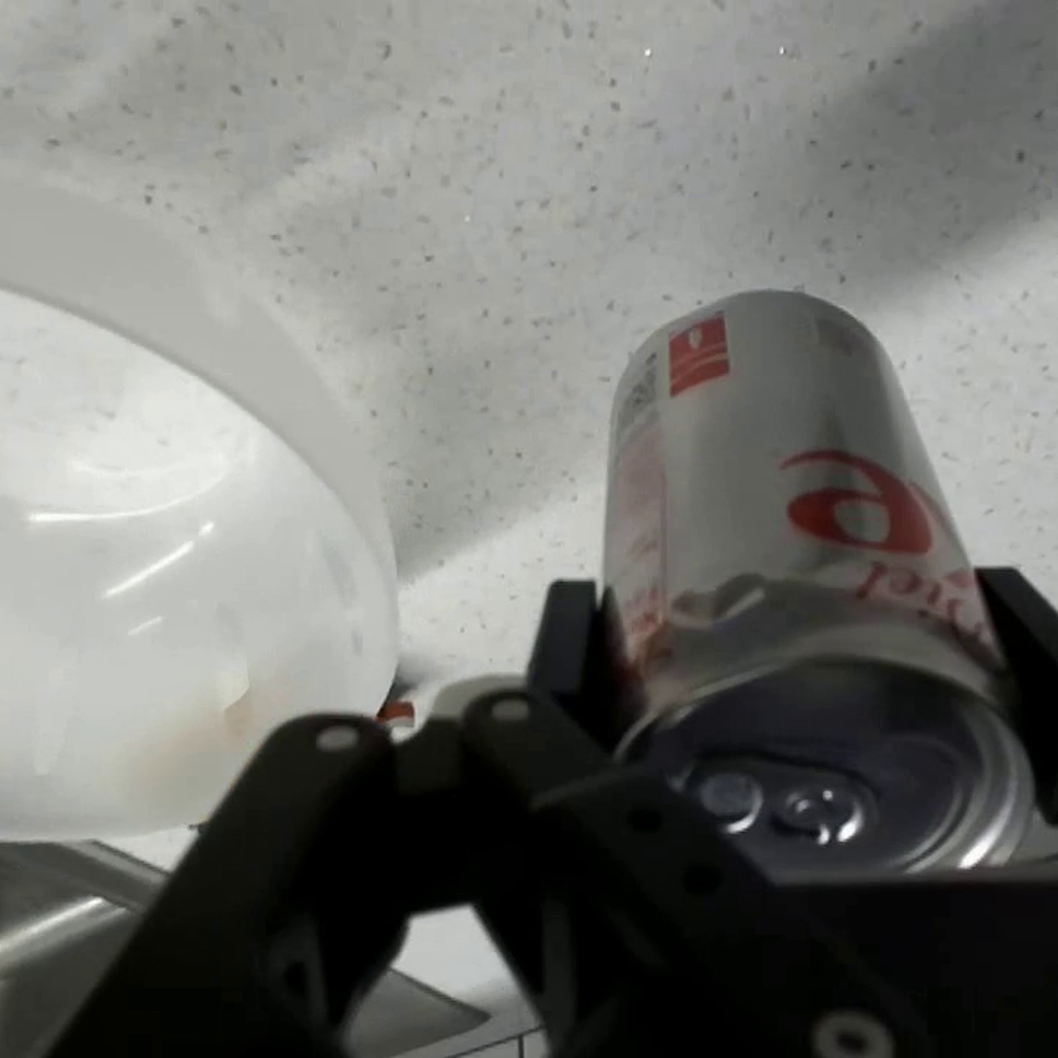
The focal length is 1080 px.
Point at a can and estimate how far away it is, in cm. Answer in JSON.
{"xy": [813, 663], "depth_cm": 12.3}
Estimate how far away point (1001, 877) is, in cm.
9.9
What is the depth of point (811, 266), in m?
0.30
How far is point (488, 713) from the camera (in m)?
0.12
